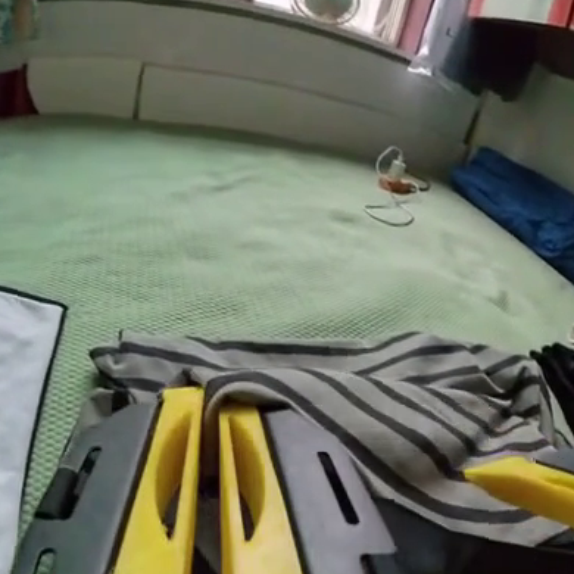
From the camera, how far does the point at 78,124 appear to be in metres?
1.130

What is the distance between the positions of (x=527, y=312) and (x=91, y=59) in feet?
4.593

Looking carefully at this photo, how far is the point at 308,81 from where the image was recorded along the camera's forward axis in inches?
57.07

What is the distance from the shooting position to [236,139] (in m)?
1.317

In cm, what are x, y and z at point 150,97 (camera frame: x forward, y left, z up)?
(131.9, 42.2, 66.2)

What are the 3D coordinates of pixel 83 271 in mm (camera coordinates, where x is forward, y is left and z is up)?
(451, 235, 28)

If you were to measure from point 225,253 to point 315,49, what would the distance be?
1.163 meters

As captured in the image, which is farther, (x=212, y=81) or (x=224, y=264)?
(x=212, y=81)

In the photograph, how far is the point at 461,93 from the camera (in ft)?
4.862

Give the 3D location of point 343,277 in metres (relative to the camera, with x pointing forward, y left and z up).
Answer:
(0.616, -0.083, 0.016)

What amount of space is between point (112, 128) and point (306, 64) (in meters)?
0.707

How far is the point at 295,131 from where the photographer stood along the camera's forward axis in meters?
1.522

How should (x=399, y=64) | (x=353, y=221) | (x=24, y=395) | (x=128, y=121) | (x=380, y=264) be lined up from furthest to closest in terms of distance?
(x=399, y=64), (x=128, y=121), (x=353, y=221), (x=380, y=264), (x=24, y=395)

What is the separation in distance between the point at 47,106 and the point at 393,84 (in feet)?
3.989

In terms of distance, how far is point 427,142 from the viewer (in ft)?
5.518

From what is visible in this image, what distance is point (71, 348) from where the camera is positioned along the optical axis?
34.0 centimetres

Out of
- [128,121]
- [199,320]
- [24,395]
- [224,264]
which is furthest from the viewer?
[128,121]

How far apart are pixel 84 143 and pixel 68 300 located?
0.732 metres

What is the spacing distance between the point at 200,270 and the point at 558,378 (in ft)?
1.652

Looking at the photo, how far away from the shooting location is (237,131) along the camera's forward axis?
1424 mm

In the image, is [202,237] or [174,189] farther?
[174,189]

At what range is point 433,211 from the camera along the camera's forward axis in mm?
1182
